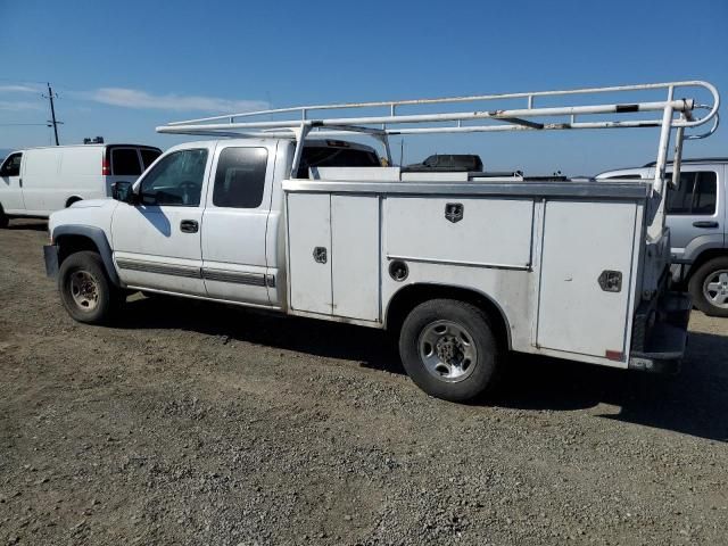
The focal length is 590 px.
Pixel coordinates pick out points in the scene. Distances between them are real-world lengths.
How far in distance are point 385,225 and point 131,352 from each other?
295 centimetres

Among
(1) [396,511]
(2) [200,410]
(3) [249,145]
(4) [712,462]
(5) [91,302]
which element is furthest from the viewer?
(5) [91,302]

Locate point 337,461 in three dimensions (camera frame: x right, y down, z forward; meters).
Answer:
(-0.17, 1.17, 3.65)

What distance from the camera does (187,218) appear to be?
5621 mm

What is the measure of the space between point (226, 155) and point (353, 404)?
2608mm

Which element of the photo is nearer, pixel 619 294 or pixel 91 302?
pixel 619 294

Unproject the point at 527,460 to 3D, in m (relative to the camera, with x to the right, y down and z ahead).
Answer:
(1.03, 1.19, 3.71)

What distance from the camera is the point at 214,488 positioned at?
3.32m

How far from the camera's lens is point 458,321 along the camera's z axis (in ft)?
14.4

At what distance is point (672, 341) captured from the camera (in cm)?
420

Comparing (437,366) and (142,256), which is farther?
(142,256)

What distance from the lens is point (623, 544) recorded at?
2869 mm

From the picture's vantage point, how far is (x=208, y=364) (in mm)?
5418

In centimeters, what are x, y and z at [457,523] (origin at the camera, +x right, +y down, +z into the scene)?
(49, 130, 303)

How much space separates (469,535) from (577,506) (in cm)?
69

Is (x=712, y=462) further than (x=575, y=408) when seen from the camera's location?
No

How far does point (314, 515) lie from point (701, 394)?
3.52m

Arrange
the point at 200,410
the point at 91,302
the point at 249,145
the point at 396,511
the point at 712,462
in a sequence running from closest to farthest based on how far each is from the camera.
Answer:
the point at 396,511 → the point at 712,462 → the point at 200,410 → the point at 249,145 → the point at 91,302

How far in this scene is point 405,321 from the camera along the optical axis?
15.3 feet

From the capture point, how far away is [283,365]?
17.7ft

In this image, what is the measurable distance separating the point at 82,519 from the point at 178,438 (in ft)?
3.05

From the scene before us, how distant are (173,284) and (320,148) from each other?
2.01 m

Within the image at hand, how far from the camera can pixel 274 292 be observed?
5172mm
